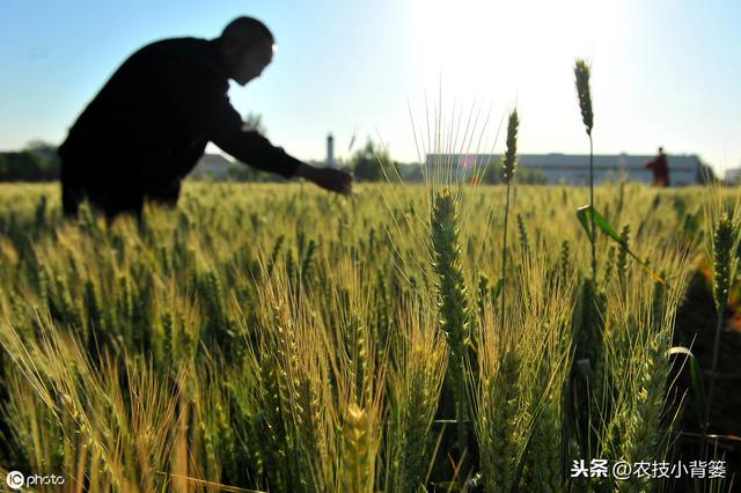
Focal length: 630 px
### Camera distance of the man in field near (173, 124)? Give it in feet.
8 feet

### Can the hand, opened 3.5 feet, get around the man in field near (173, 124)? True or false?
True

